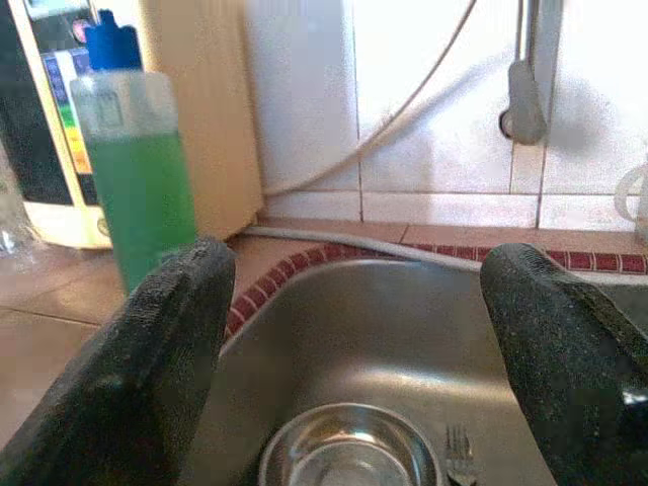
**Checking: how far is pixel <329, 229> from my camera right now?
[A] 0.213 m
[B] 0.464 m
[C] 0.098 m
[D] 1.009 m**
B

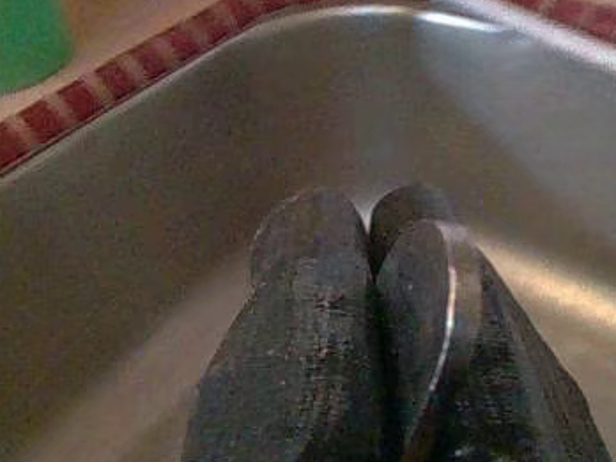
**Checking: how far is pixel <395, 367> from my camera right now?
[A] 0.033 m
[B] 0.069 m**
B

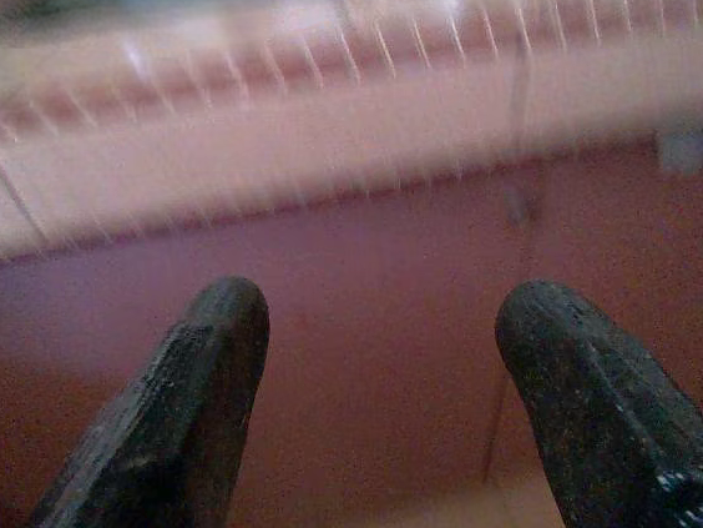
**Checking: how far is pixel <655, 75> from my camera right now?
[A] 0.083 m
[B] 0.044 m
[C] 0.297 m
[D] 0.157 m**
C

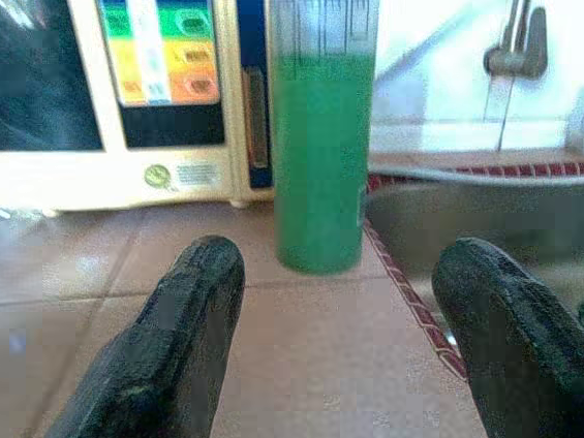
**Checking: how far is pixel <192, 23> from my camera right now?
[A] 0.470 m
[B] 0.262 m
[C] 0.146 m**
B

